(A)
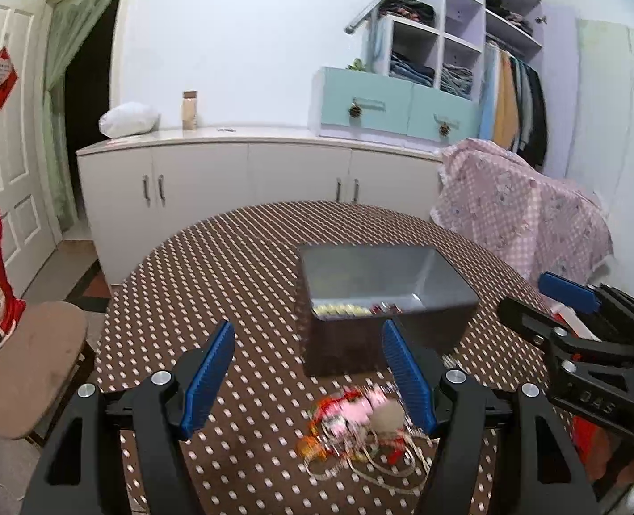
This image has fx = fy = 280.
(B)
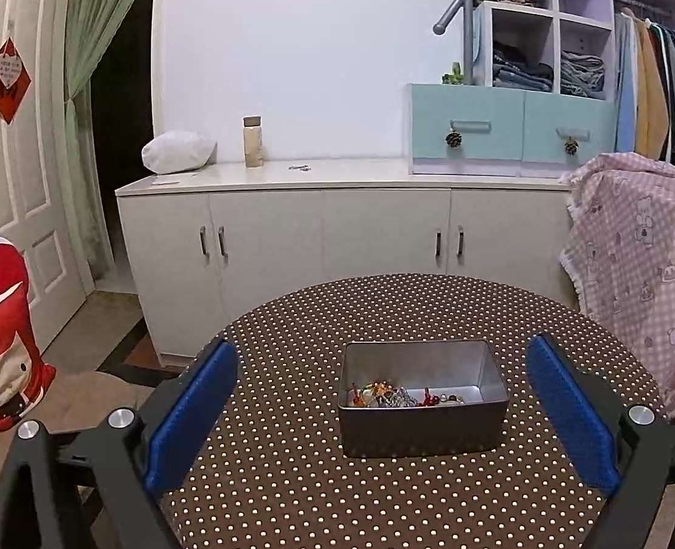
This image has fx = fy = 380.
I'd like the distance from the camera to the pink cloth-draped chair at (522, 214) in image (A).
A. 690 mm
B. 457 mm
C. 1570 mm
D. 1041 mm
A
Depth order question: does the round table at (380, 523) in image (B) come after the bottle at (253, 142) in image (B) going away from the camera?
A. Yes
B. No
B
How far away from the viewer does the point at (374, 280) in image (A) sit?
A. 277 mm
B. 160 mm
A
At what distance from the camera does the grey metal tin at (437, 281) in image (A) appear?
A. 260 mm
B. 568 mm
A
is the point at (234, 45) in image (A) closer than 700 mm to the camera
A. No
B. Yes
A
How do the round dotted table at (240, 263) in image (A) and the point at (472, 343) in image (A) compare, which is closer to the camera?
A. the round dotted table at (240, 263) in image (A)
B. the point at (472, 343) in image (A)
B
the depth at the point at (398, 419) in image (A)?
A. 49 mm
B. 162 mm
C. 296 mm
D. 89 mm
B
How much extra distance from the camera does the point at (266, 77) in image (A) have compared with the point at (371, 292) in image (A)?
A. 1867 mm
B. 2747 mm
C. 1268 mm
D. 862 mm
D
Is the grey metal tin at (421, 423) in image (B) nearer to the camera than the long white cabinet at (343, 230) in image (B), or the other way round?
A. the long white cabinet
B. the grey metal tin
B
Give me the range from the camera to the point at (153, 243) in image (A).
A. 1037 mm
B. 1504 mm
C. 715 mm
A
